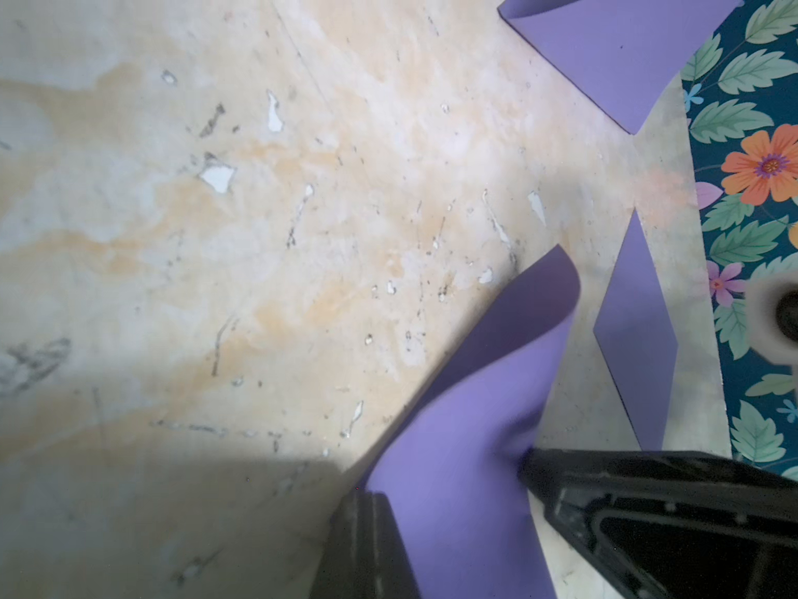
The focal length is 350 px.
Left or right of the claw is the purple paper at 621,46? right
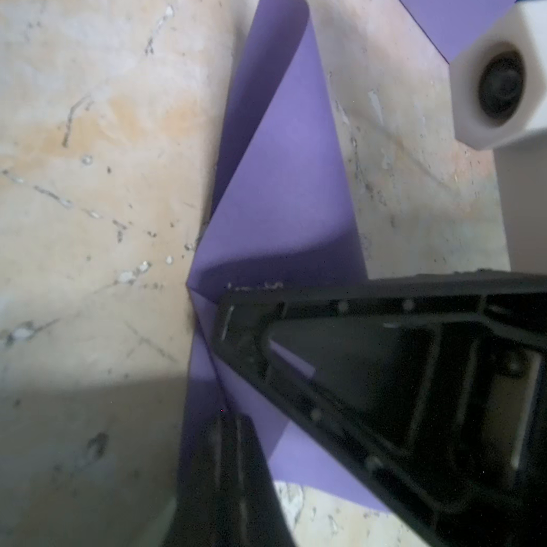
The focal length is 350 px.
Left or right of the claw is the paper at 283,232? right
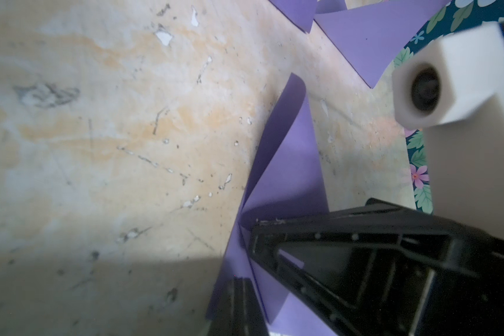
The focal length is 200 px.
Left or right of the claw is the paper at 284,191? right
